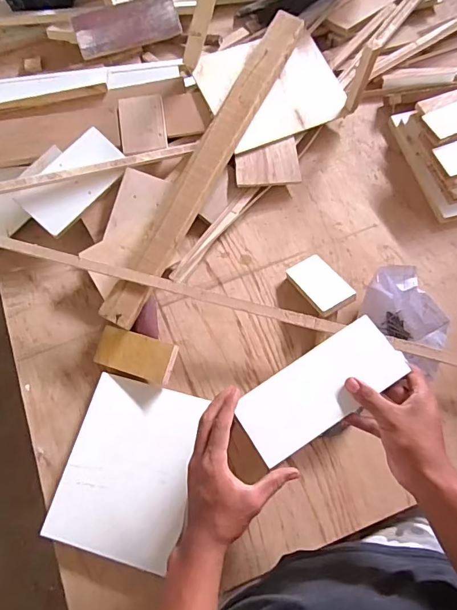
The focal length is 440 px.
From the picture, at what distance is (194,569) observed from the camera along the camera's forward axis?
1.437 feet

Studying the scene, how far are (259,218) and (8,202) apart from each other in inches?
17.92

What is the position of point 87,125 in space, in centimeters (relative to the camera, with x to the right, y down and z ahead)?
(-26.1, -33.3, 80.7)

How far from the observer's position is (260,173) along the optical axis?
0.810 meters

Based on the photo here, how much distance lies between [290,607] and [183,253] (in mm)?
546

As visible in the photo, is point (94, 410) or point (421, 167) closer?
point (94, 410)

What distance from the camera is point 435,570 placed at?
1.568 feet

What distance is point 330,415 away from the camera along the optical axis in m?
0.507

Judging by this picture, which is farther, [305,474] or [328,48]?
[328,48]

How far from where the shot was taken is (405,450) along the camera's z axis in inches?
17.80

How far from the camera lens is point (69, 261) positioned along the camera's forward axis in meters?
0.689

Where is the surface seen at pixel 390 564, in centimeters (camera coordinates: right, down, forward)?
(18.6, 29.9, 50.2)

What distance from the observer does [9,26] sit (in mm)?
1024

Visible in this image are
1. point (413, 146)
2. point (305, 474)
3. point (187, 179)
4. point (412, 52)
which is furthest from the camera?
point (412, 52)

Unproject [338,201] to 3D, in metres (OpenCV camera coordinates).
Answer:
(0.207, -0.195, 0.821)

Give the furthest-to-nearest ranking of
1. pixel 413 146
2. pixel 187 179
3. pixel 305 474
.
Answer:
pixel 413 146 → pixel 187 179 → pixel 305 474

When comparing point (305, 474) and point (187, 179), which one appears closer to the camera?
point (305, 474)

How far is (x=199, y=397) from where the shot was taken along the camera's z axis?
68.7 centimetres

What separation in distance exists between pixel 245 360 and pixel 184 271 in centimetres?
19.2

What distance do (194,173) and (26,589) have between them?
1320mm

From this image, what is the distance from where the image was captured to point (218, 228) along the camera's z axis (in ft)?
2.617

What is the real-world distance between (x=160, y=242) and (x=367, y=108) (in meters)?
0.543

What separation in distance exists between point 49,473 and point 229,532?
0.341m
